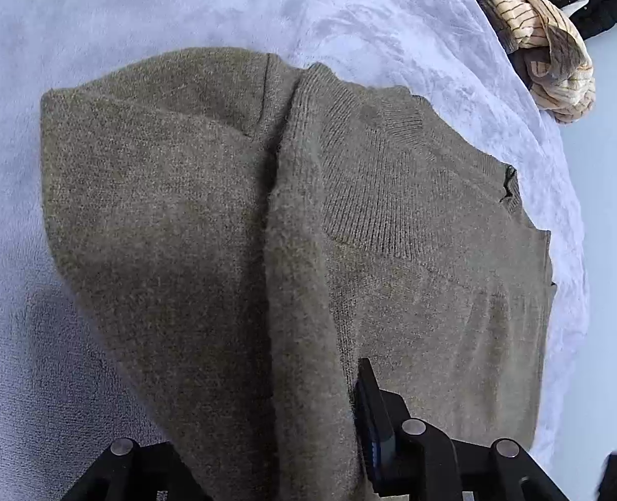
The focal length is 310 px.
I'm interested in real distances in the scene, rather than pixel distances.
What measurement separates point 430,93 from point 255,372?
22.0cm

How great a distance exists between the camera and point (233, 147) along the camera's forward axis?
11.3 cm

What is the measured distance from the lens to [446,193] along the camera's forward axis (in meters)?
0.190

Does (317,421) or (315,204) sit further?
(315,204)

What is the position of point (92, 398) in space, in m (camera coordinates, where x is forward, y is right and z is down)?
(0.083, -0.078, 0.050)

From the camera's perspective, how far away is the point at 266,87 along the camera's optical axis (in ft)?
0.415

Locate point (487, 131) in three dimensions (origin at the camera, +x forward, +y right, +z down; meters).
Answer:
(0.241, 0.164, -0.114)

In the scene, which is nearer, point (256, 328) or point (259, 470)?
point (259, 470)

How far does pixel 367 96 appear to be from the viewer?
0.537 feet

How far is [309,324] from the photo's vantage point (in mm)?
89

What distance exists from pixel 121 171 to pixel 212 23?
0.096 meters

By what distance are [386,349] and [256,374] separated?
0.077m

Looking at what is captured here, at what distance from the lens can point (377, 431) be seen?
2.90 inches

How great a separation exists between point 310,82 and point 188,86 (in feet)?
0.198

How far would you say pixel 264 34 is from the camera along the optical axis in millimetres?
137

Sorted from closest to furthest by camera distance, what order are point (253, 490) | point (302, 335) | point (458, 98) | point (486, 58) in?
point (253, 490) → point (302, 335) → point (458, 98) → point (486, 58)

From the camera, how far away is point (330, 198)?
138 millimetres

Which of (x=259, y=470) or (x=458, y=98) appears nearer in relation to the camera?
(x=259, y=470)

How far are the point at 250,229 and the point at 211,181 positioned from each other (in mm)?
22

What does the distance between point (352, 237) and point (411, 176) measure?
6.5 cm

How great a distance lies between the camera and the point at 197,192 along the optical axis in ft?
0.323

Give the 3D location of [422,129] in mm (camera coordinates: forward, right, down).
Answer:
(187, 74, -81)

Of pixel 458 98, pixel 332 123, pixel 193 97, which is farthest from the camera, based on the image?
pixel 458 98
